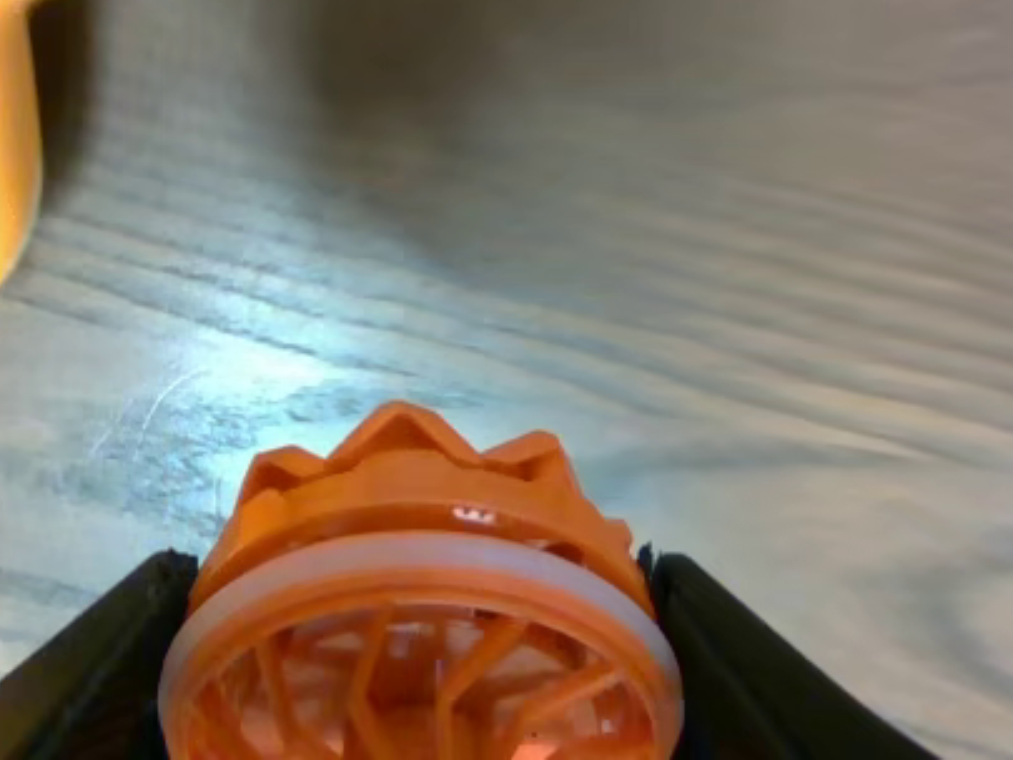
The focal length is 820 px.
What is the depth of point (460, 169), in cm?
17.8
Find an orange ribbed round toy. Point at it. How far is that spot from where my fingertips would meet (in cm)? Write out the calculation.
Where the fingertips would meet: at (403, 598), depth ≈ 9.5 cm
Orange ribbed round toy: at (422, 613), depth ≈ 7.2 cm
Ahead = object depth - fingertip depth = 7.2 - 9.5 = -2.3 cm
Right of the fingertips ≈ 0.2 cm
Down from the fingertips ≈ -0.7 cm
Distance = sqrt(ahead^2 + right^2 + down^2) = sqrt((-2.3)^2 + 0.2^2 + (-0.7)^2) = 2.4 cm
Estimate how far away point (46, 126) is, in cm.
17.2
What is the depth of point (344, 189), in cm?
17.8
